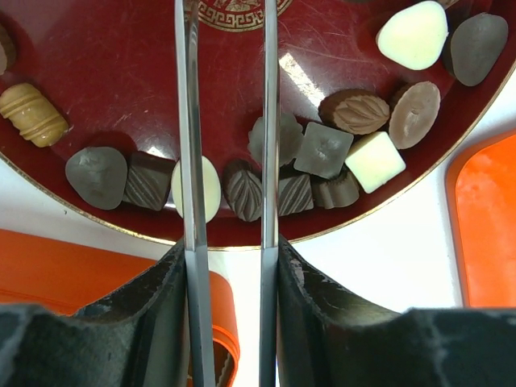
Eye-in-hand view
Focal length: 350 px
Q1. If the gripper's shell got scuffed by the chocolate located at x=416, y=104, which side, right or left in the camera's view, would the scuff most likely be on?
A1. Right

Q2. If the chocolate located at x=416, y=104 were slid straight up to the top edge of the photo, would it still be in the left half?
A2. No

